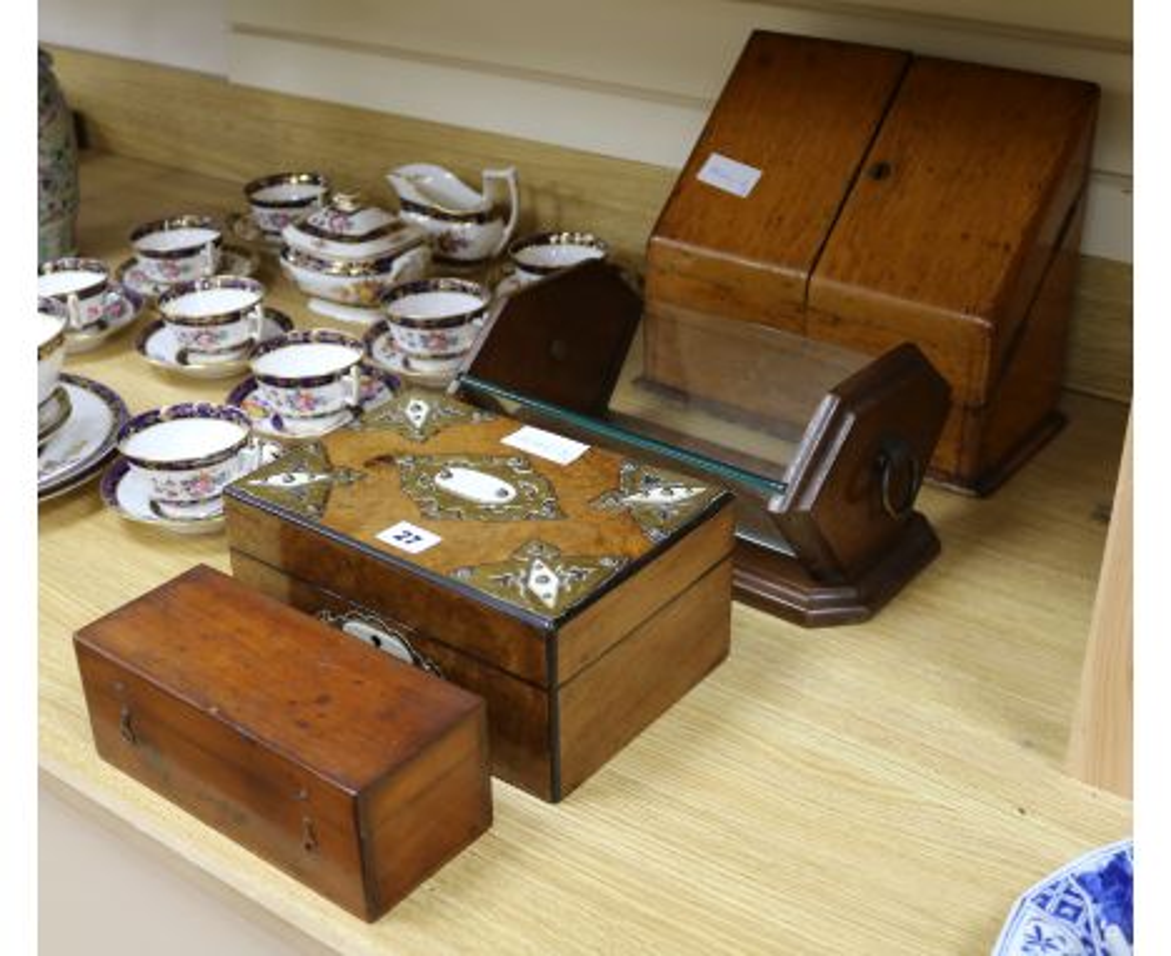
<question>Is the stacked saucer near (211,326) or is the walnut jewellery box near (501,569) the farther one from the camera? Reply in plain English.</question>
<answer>The stacked saucer is the more distant one.</answer>
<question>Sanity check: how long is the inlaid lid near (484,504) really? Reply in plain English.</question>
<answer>I make the inlaid lid near (484,504) about 0.32 m.</answer>
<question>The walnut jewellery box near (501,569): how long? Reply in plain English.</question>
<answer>Somewhere around 0.32 m.</answer>
